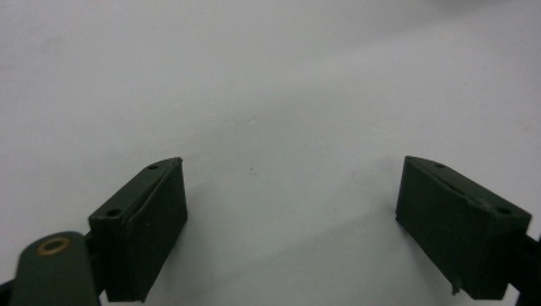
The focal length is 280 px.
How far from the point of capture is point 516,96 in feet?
0.435

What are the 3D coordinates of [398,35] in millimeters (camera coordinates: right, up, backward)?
(72, 66, -153)

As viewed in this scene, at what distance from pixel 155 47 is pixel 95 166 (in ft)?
0.231

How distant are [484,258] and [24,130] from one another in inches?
6.60

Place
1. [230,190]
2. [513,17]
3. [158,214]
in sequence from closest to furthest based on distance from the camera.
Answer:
[158,214]
[230,190]
[513,17]

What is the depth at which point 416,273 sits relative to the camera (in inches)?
3.66

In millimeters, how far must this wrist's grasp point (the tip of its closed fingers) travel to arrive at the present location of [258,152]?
17

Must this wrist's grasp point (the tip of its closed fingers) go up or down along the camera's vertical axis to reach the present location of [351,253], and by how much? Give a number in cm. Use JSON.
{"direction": "down", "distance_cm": 2.8}

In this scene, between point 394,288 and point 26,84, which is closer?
point 394,288

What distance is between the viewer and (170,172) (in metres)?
0.079

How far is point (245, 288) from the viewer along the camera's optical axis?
0.296ft

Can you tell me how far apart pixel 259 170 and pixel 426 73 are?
0.100 meters

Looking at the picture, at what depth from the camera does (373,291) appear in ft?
0.296

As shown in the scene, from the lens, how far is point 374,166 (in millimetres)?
112

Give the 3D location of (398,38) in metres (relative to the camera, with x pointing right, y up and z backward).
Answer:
(0.071, 0.063, -0.151)

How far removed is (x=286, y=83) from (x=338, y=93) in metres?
0.025

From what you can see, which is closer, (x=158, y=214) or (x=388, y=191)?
(x=158, y=214)

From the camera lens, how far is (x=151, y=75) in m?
0.135

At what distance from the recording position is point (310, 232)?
3.90 inches

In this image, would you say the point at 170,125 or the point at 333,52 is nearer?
the point at 170,125

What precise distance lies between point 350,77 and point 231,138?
67 mm

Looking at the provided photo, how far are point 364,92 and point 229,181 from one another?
7.7 cm

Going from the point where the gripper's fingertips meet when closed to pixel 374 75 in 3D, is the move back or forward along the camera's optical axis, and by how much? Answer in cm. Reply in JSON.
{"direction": "forward", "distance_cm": 2.5}

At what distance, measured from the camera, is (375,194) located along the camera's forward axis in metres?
0.106

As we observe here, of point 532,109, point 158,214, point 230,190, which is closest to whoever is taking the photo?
point 158,214

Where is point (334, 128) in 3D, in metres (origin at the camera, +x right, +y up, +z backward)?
(0.029, 0.011, -0.121)

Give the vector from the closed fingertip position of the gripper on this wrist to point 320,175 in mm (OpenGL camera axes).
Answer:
(10, -2, 2)
